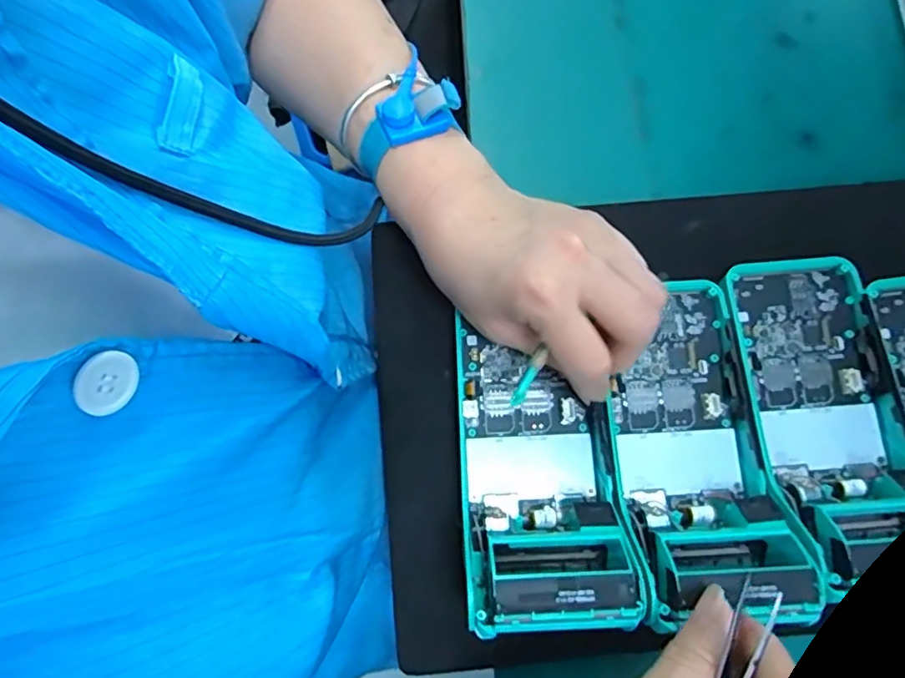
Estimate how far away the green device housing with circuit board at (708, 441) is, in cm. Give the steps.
Endpoints: (697, 279), (781, 625)
Actual size ~ 18.0 cm
Size in the image = sqrt((781 - 697)**2 + (625 - 279)**2) = 356 px
Focal length ~ 580 px
Depth = focal length * actual size / size in the image = 580 * 18.0 / 356 = 29.3 cm
